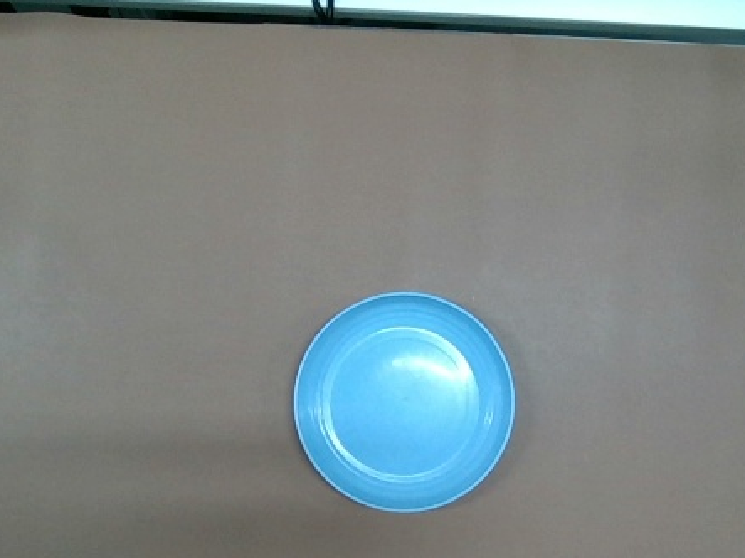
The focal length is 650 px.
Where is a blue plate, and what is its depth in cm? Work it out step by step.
Position in the image: (404, 394)
Edge pixels: (295, 402), (513, 402)
Size in the image = 513 - 295 = 218 px
Actual size ≈ 19.7 cm
Distance from the camera = focal length × actual size / size in the image = 650 × 19.7 / 218 = 58.7 cm
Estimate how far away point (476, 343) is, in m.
0.595
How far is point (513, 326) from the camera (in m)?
0.608
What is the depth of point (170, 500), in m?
0.603
